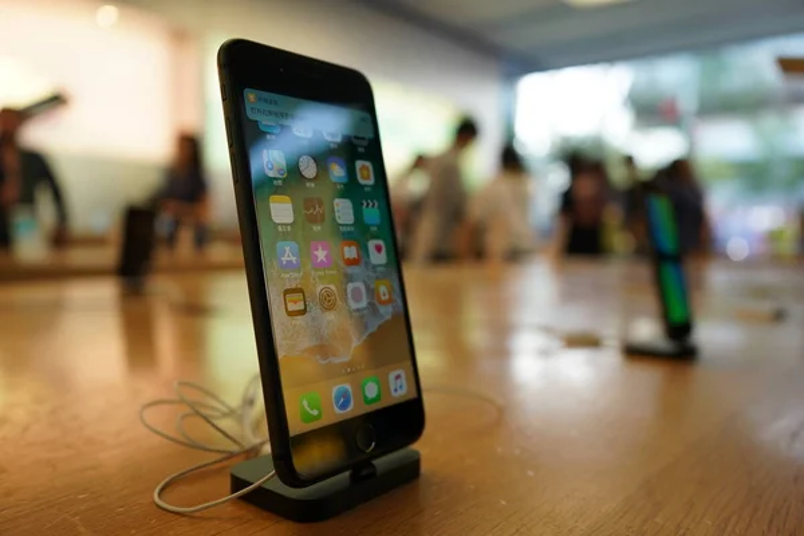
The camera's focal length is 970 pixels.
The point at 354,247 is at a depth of 0.411 m.
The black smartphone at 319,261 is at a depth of 0.392 m.
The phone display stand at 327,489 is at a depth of 0.373 m.
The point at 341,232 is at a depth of 0.405 m.
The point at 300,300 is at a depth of 0.380 m.
